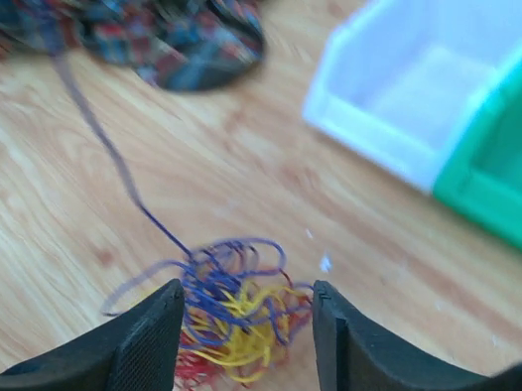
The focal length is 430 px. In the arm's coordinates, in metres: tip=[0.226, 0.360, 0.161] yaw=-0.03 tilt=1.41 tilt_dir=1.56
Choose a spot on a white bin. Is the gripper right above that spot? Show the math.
White bin: pixel (420, 55)
Going straight down, the gripper lands at: (283, 384)
Offset right in the image ≈ 0.138 m
Offset up in the image ≈ 0.295 m
Image right, in the arm's axes = (cos(yaw), sin(yaw)) = (cos(-0.03), sin(-0.03)) = (1.000, -0.030)
Image up, in the arm's axes = (-sin(yaw), cos(yaw)) = (0.030, 1.000)
Move = offset right * image right + offset up * image up = 0.138 * (1.000, -0.030) + 0.295 * (0.030, 1.000) = (0.147, 0.291) m
Target = tip + move = (0.226, 0.360) + (0.147, 0.291) = (0.373, 0.651) m
Length of the move = sqrt(0.147^2 + 0.291^2) = 0.326 m
Lined up (within 0.02 m)? 0.326 >= 0.02, so no
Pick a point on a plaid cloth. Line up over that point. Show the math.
Plaid cloth: pixel (190, 42)
Going straight down, the gripper lands at: (283, 384)
Offset right in the image ≈ -0.084 m
Offset up in the image ≈ 0.327 m
Image right, in the arm's axes = (cos(yaw), sin(yaw)) = (cos(-0.03), sin(-0.03)) = (1.000, -0.030)
Image up, in the arm's axes = (-sin(yaw), cos(yaw)) = (0.030, 1.000)
Move = offset right * image right + offset up * image up = -0.084 * (1.000, -0.030) + 0.327 * (0.030, 1.000) = (-0.074, 0.330) m
Target = tip + move = (0.226, 0.360) + (-0.074, 0.330) = (0.152, 0.690) m
Length of the move = sqrt((-0.074)^2 + 0.330^2) = 0.338 m
Already lined up (within 0.02 m)? 0.338 >= 0.02, so no
